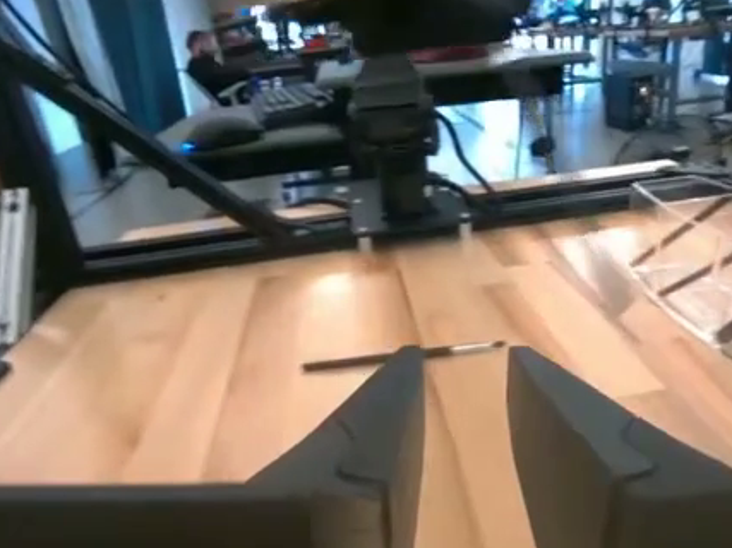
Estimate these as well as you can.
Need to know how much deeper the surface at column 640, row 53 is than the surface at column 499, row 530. about 378.5 cm
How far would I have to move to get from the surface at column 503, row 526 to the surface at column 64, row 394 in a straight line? about 31.7 cm
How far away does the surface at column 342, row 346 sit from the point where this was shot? about 41.5 cm
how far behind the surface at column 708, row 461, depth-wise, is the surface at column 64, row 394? about 34.7 cm
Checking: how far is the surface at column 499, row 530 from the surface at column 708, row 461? about 21.0 cm
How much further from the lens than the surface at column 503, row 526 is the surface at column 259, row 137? about 66.1 cm
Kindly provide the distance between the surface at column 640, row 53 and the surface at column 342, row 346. about 452.2 cm
